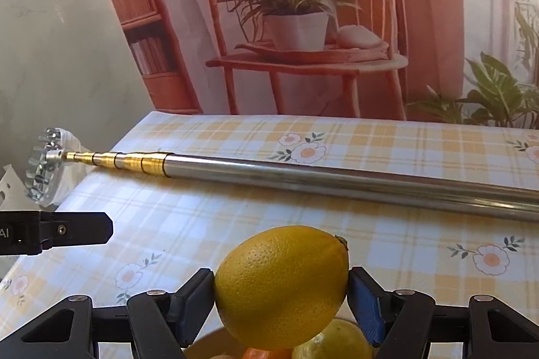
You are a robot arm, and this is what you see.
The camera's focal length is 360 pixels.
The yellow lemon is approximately 46 mm in width.
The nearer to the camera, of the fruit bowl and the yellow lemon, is the yellow lemon.
